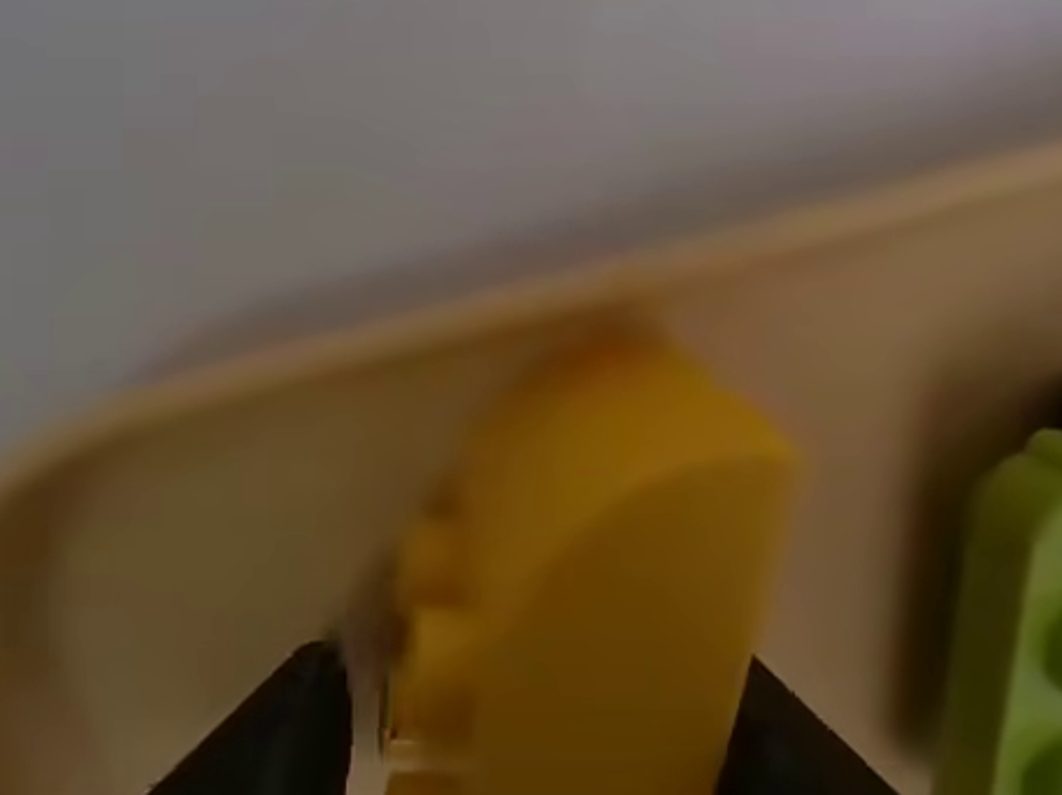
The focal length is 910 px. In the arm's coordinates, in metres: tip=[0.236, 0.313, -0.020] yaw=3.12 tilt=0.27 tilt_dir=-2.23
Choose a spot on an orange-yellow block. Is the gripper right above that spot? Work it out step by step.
Orange-yellow block: at (614, 656)
Where the gripper would land: (519, 693)
Gap right in the image ≈ 0.004 m
Gap up in the image ≈ 0.018 m
Image right, in the arm's axes = (cos(yaw), sin(yaw)) = (cos(3.12), sin(3.12)) = (-1.000, 0.022)
Image up, in the arm's axes = (-sin(yaw), cos(yaw)) = (-0.022, -1.000)
Move = gap right × image right + gap up × image up = 0.004 × (-1.000, 0.022) + 0.018 × (-0.022, -1.000) = (-0.004, -0.018) m
Target = tip + move = (0.236, 0.313) + (-0.004, -0.018) = (0.232, 0.295) m
Distance to move = √((-0.004)² + (-0.018)²) = 0.018 m
Lined up (within 0.02 m)? 0.018 < 0.02, so yes
